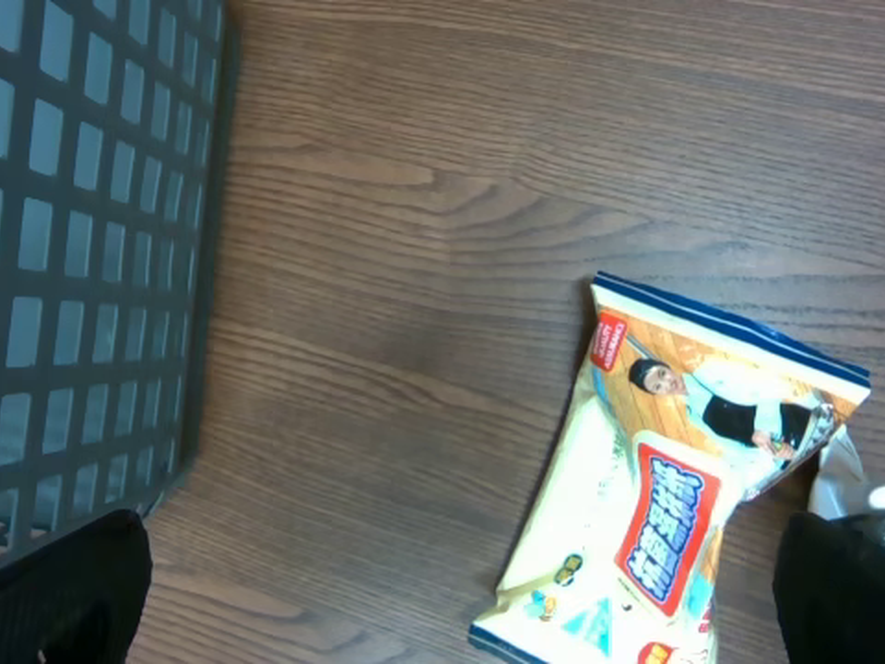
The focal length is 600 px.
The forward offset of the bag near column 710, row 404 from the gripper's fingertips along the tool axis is 172 mm.
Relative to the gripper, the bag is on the right.
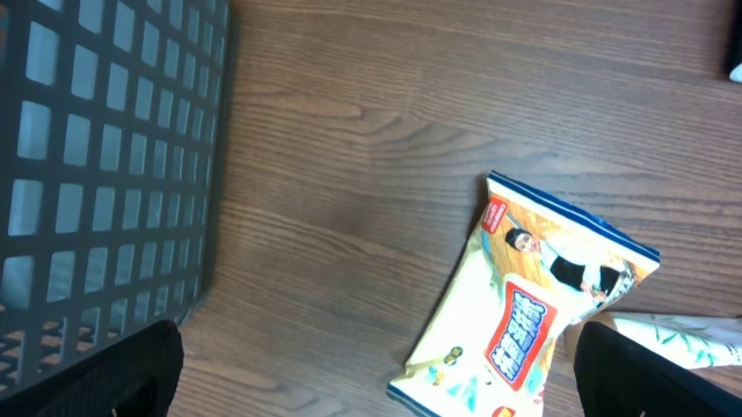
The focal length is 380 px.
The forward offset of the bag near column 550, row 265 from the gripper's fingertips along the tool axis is 164 mm.
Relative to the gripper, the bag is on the right.
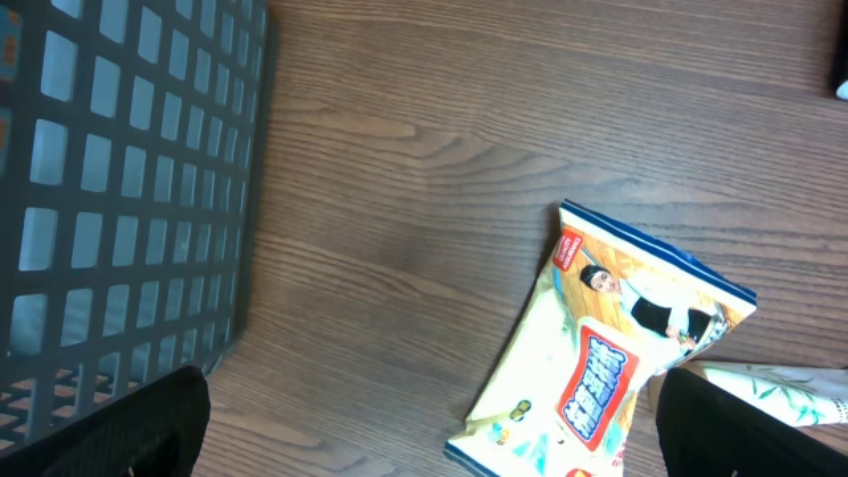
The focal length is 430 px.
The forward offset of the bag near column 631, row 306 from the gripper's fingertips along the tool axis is 164 mm.
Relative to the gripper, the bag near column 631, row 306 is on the right.
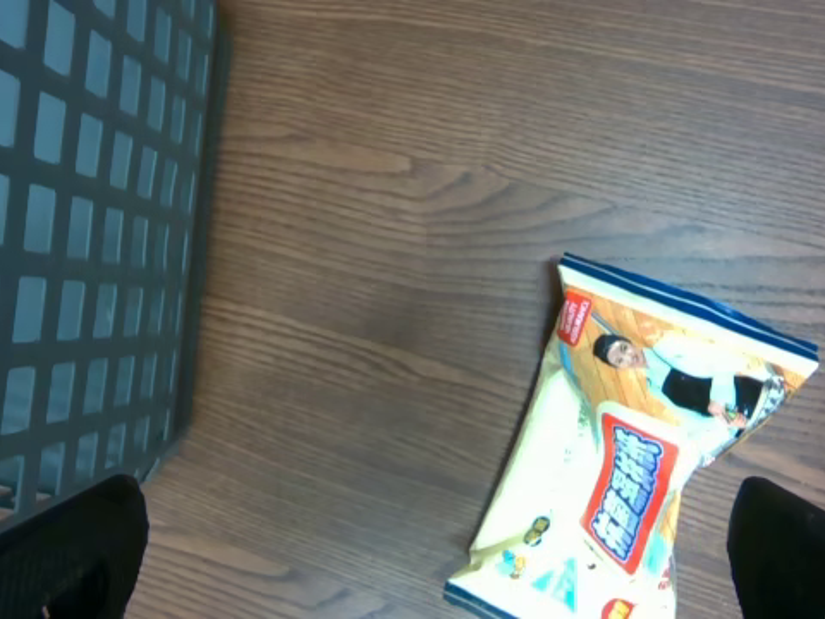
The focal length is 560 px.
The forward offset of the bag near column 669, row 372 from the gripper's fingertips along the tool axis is 173 mm.
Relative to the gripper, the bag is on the right.
